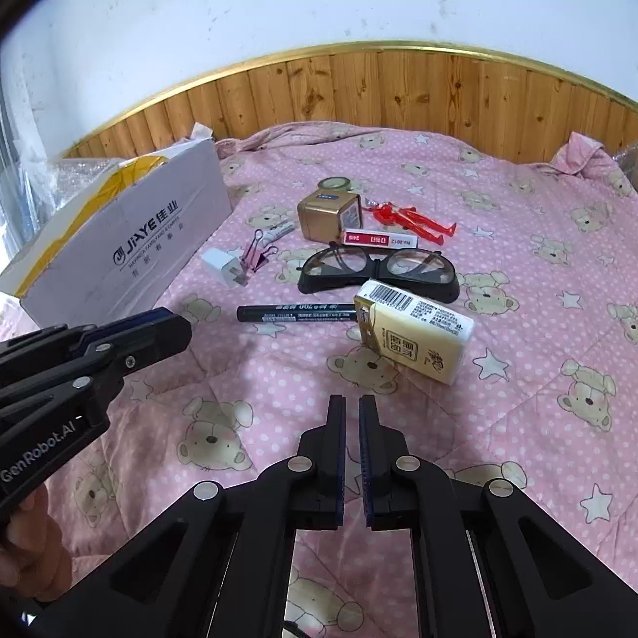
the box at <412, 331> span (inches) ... 3.0
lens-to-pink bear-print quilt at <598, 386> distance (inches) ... 7.0
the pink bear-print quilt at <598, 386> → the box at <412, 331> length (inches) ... 6.6
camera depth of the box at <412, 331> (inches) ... 7.0
